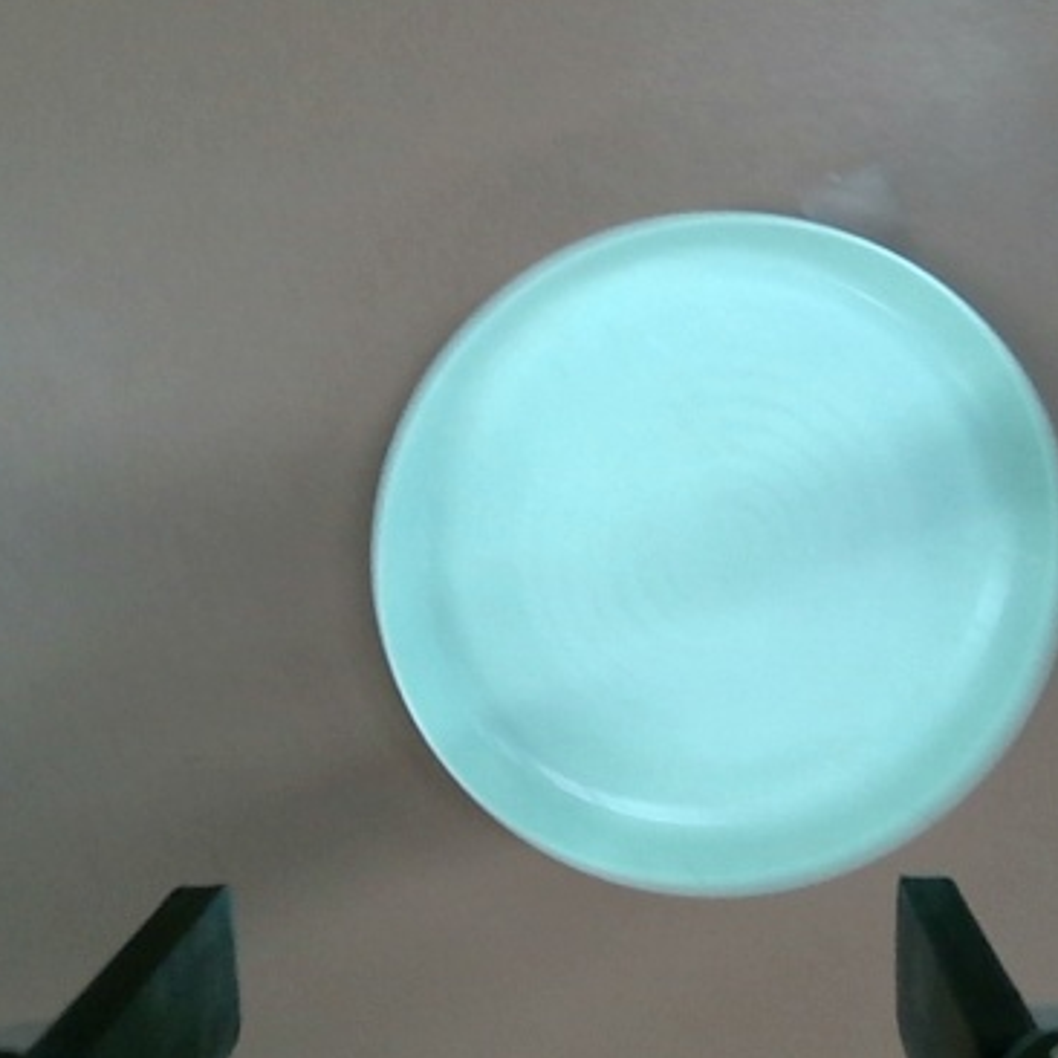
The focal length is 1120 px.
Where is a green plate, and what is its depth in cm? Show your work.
Position in the image: (727, 495)
Edges: (722, 215), (722, 891)
Span in the image = 891 - 215 = 676 px
Real span ~ 18.9 cm
Distance from the camera = focal length * real span / span in the image = 1120 * 18.9 / 676 = 31.3 cm
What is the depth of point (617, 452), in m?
0.30
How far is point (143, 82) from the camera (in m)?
0.28
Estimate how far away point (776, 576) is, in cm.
31.5
